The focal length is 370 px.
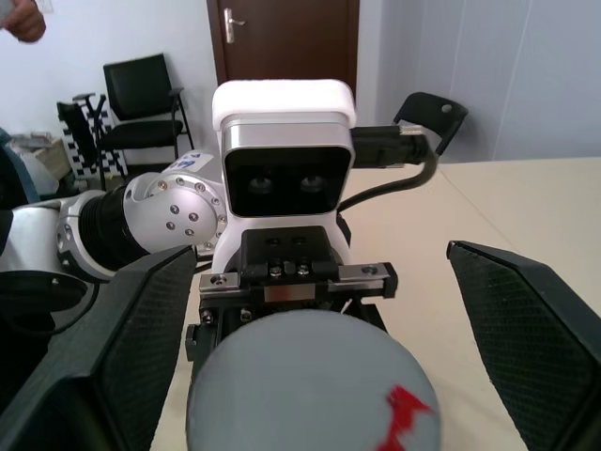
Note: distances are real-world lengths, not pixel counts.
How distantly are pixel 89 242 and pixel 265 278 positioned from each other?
0.17 meters

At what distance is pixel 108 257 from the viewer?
247 mm

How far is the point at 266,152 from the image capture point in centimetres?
11.5

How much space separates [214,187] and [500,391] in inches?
7.15

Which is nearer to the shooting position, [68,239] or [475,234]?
[68,239]

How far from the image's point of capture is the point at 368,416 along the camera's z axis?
69 millimetres

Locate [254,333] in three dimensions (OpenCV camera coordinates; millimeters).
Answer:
(-10, 26, 86)

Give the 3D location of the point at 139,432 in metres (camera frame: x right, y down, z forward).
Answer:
(-0.027, 0.037, 0.064)

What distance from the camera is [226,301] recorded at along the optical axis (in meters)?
0.14

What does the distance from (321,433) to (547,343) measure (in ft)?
0.14

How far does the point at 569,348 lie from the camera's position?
0.197 ft

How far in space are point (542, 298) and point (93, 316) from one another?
3.14 inches

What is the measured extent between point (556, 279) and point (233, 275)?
103 mm

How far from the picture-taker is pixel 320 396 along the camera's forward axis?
7.1cm

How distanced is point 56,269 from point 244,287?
18.7 centimetres

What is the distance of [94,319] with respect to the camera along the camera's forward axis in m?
0.06

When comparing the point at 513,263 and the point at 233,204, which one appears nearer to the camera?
the point at 513,263

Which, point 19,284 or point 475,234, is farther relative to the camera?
point 475,234

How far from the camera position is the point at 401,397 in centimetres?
7.4

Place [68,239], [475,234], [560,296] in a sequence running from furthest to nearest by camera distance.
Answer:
[475,234]
[68,239]
[560,296]

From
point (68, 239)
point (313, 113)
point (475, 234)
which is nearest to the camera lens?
point (313, 113)

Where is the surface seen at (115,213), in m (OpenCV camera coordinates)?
(-0.114, -0.006, 0.235)

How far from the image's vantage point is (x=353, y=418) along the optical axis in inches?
2.69
